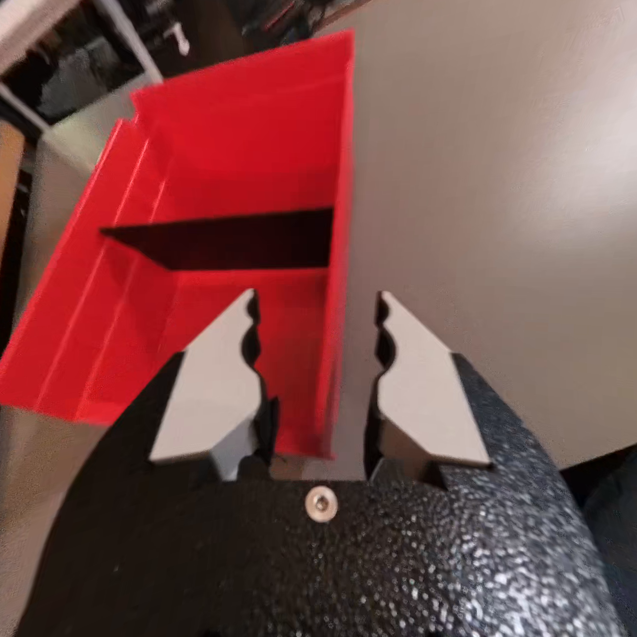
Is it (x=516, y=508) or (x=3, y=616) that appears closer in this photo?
(x=516, y=508)

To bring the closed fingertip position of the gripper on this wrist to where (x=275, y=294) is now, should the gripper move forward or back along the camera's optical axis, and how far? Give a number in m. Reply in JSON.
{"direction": "forward", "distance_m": 0.100}

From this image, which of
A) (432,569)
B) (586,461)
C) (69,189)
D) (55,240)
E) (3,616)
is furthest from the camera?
(69,189)

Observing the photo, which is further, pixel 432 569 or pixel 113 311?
pixel 113 311

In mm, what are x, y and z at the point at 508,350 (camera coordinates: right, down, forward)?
(136, 23, 191)

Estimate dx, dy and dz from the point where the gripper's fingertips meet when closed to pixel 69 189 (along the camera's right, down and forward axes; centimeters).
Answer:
(-39.2, -18.7, 26.9)

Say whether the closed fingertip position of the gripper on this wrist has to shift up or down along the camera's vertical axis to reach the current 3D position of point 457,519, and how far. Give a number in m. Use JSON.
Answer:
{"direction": "down", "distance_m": 0.052}

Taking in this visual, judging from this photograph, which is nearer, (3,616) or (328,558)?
(328,558)

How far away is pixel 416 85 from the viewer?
30.3 cm

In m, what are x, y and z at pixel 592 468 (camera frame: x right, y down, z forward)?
(0.260, 0.143, 0.254)

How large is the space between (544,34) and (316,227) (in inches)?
13.61

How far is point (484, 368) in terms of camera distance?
0.191 metres

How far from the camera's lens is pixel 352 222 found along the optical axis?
0.263m

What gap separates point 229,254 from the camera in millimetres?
235

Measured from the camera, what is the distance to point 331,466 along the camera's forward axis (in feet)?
0.639

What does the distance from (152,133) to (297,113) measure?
0.145 metres

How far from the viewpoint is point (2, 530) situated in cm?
24.5

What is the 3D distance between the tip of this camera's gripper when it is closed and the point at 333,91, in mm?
192

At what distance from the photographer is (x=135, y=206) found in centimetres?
24.4

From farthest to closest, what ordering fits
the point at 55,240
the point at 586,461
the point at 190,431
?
the point at 55,240
the point at 586,461
the point at 190,431

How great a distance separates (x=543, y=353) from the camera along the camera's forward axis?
0.606 feet

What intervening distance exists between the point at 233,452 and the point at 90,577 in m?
0.031

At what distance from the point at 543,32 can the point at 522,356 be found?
352mm

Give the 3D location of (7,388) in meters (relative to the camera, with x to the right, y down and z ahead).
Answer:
(-0.192, 0.043, 0.165)

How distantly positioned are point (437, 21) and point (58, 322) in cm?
51.7

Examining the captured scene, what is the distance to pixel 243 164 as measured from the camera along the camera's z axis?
0.976 feet

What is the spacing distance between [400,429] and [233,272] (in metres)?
0.242
